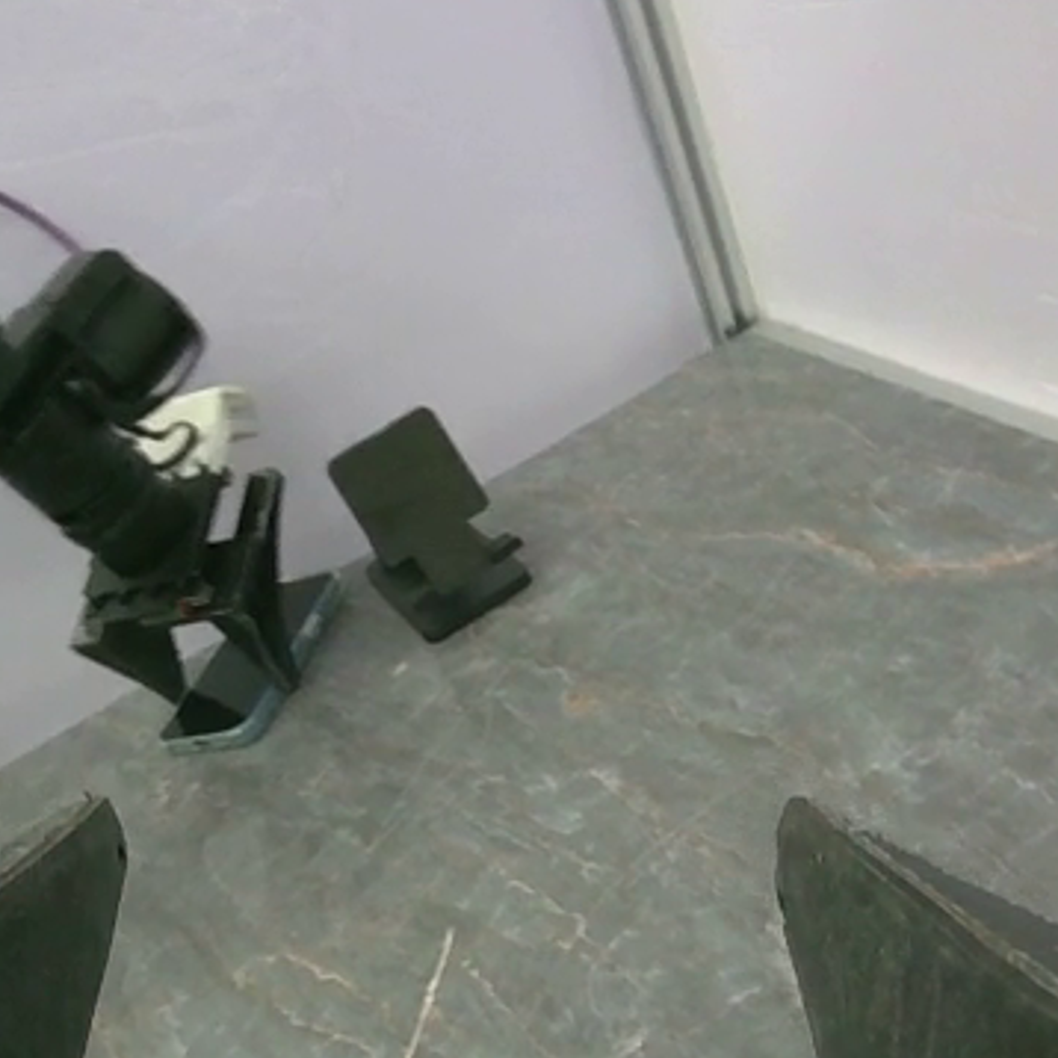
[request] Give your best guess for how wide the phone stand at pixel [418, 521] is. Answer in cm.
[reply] 7.1
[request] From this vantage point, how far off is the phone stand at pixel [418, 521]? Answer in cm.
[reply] 62.8
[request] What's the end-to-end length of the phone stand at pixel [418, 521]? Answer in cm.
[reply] 11.3
